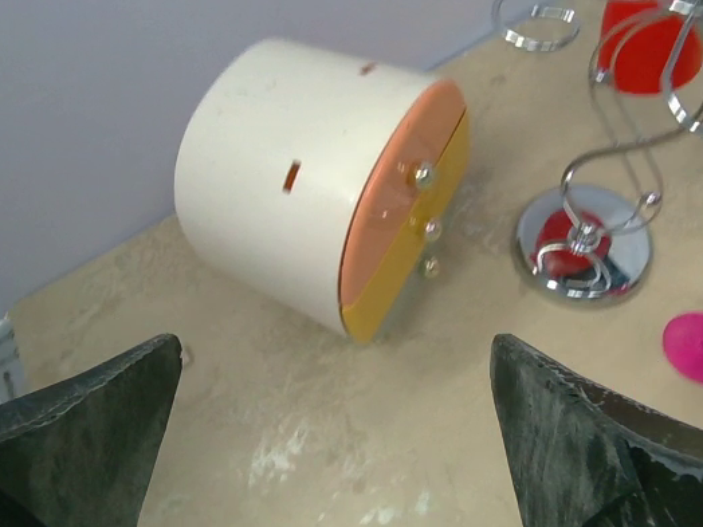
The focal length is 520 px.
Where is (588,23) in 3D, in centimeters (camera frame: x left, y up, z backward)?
(-33.7, 34.1, -72.5)

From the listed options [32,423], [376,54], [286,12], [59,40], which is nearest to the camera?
[32,423]

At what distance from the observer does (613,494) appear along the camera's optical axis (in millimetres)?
78

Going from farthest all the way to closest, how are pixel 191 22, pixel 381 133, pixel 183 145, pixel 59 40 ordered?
1. pixel 191 22
2. pixel 59 40
3. pixel 183 145
4. pixel 381 133

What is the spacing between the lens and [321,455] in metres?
0.522

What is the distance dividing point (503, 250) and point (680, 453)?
53.9 cm

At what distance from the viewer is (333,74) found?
40.9 centimetres

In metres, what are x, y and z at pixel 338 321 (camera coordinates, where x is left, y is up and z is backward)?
(0.010, -0.045, -0.414)

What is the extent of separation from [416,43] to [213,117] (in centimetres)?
40.3

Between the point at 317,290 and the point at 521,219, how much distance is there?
0.298m

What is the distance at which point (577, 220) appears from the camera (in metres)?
0.547

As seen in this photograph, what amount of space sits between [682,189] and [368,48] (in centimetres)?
41.6

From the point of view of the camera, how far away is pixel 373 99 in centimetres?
38.5

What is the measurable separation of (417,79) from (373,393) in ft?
1.020

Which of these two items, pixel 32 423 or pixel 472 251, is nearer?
pixel 32 423

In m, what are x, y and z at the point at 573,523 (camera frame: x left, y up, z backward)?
(-0.040, -0.047, -0.092)

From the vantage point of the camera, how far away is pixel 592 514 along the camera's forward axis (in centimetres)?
8.5

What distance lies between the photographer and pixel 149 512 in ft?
1.715

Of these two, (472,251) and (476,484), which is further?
(472,251)

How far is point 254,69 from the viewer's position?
1.394ft

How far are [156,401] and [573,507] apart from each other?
98mm

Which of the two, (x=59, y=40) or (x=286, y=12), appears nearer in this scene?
(x=59, y=40)

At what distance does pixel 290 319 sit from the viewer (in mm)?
593
